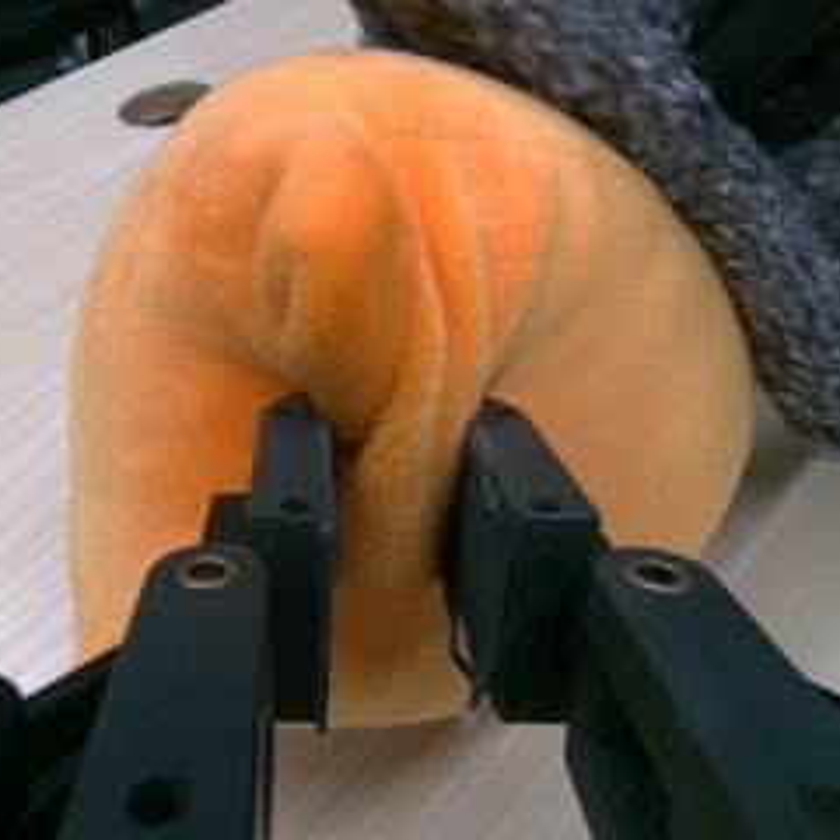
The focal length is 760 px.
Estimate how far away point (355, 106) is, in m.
0.098
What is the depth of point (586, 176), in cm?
11.7
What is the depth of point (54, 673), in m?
0.181
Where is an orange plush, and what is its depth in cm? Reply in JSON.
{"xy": [386, 250], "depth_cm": 8.7}
